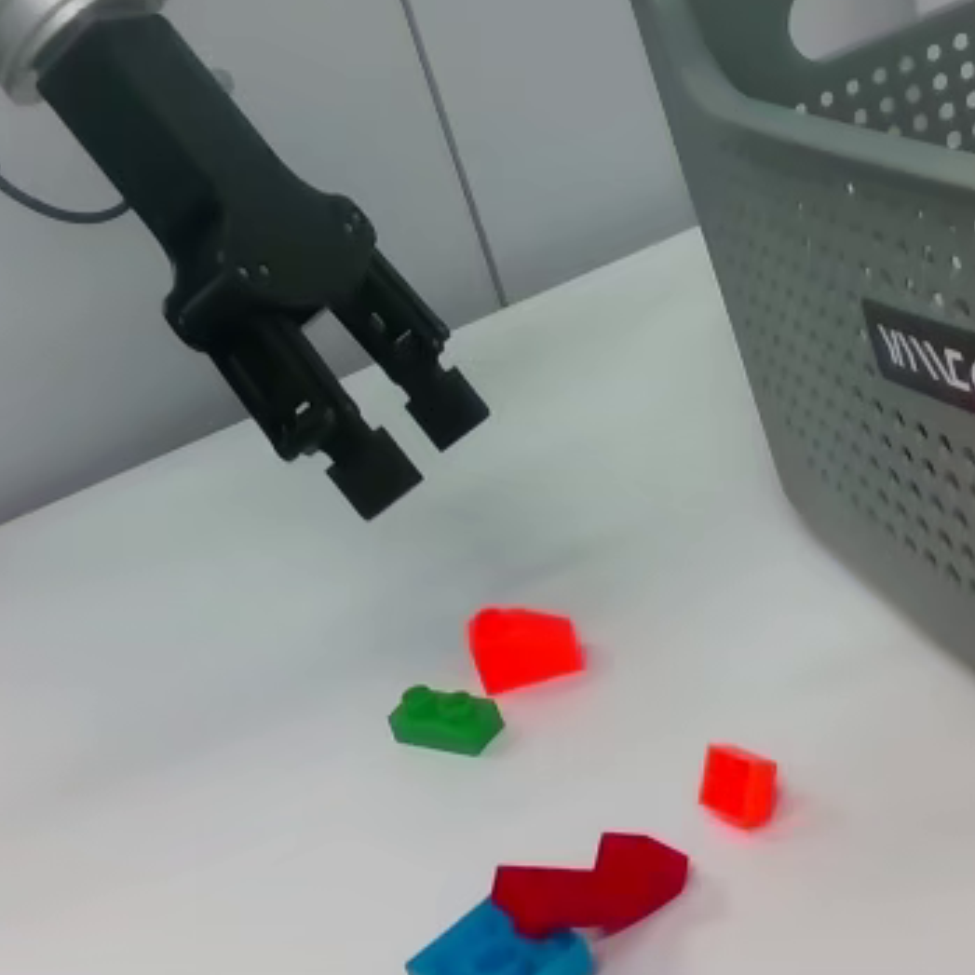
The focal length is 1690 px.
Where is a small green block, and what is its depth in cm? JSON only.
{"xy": [453, 724], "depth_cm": 50.9}
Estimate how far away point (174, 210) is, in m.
0.47
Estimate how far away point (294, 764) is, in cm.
53.4
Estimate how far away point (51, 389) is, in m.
0.82
